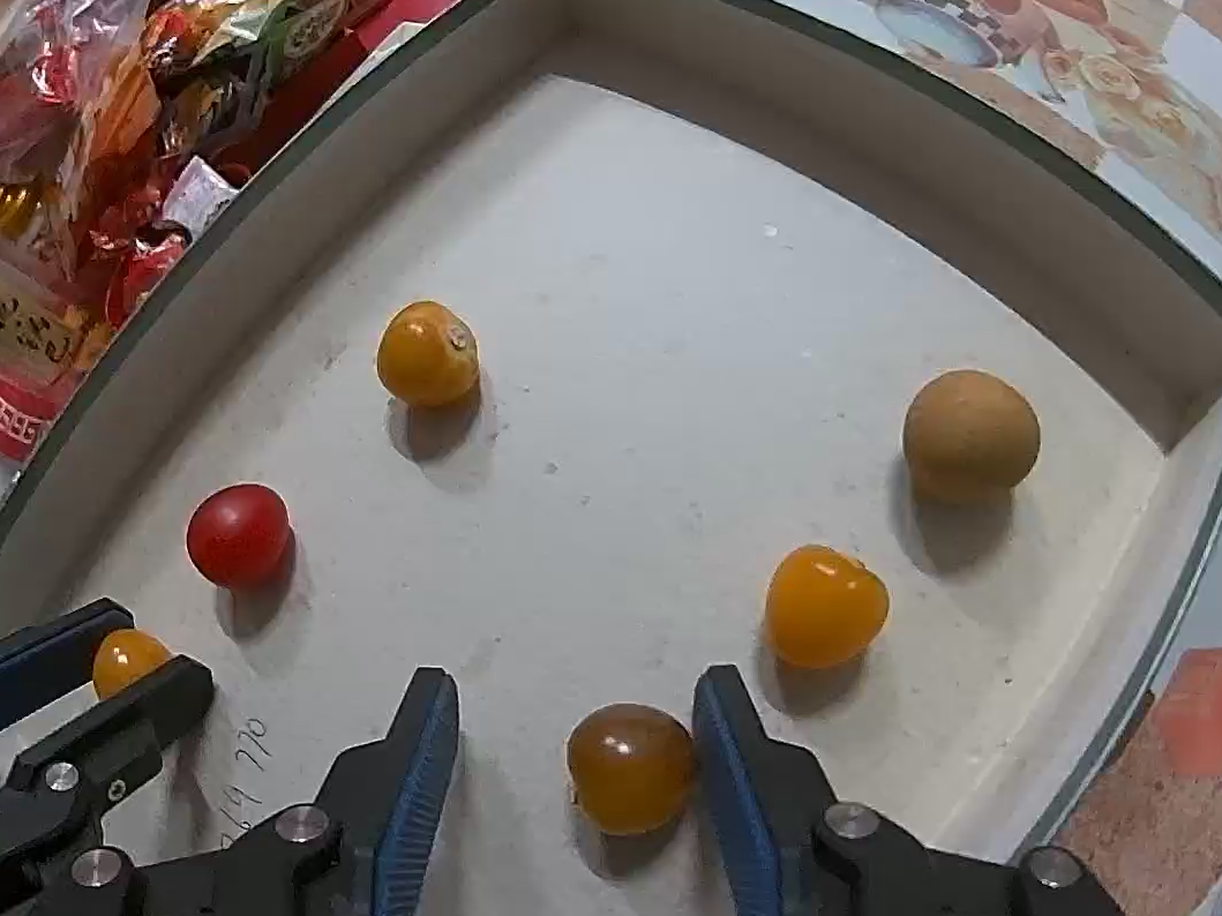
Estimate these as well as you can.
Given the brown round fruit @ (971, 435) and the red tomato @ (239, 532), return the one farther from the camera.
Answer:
red tomato
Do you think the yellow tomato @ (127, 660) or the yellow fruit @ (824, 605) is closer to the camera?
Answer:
yellow fruit
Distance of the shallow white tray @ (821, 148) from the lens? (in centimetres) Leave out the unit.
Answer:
15.5
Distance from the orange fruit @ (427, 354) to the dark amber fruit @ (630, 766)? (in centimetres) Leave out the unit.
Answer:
8.7
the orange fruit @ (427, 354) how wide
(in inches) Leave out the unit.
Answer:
0.9
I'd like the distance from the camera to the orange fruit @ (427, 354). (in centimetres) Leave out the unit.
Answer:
13.9
